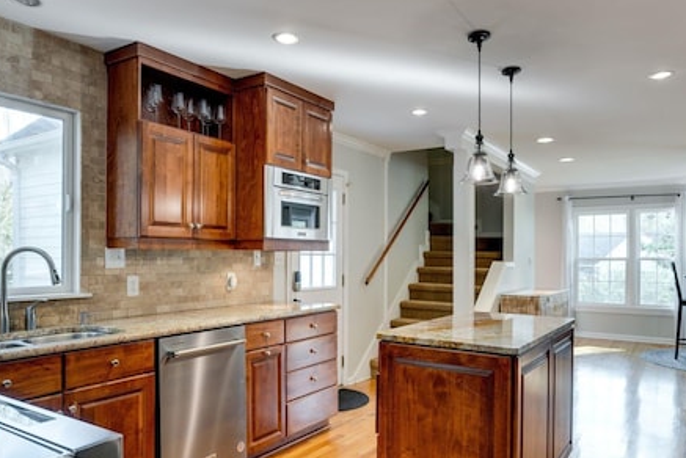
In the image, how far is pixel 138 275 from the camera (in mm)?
3208

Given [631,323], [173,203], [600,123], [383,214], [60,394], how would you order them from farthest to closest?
[631,323], [383,214], [600,123], [173,203], [60,394]

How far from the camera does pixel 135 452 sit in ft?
8.11

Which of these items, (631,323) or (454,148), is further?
(631,323)

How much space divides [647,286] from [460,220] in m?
4.52

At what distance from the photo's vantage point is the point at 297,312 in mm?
3542

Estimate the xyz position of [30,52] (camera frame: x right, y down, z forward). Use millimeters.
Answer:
(-1609, -906, 2777)

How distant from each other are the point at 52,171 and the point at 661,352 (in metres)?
7.30

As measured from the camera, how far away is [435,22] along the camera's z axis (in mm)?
2679

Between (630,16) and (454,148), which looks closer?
(630,16)

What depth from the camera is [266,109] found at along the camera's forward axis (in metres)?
3.48

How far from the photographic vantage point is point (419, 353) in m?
2.41

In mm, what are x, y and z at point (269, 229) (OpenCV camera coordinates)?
(-480, 8, 3476)

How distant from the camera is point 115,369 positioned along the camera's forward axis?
95.0 inches

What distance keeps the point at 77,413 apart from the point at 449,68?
2717mm

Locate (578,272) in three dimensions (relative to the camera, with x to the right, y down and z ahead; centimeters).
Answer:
(365, 68, 841)

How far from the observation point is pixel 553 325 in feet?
9.31

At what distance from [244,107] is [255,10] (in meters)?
1.05

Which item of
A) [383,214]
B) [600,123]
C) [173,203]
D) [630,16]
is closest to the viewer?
[630,16]

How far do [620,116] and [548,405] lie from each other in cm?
286

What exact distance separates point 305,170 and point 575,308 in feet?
20.3

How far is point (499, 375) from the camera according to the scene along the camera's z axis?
2.20 meters

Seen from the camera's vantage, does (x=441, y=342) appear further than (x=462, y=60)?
No
